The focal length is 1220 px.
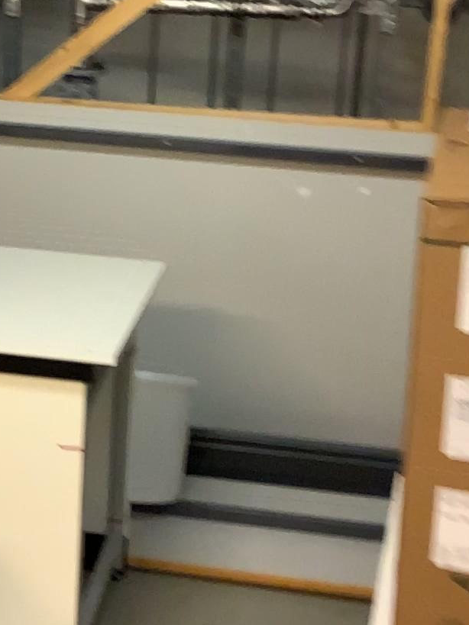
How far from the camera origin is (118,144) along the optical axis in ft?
10.6

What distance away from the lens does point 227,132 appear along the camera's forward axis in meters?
3.21

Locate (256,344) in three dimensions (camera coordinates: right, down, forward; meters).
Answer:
(0.06, 0.09, 3.38)

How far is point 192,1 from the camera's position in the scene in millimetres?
3814

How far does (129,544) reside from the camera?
2.95 metres

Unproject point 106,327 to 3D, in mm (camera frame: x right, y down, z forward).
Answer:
(-239, 28, 2281)

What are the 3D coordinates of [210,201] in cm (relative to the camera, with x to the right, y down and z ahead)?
(-6, -30, 327)

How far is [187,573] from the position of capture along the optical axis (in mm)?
2911

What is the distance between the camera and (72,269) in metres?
2.65

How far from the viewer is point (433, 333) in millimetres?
1392

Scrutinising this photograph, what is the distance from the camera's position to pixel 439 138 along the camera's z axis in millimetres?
1651

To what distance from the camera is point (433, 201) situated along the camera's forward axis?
56.3 inches
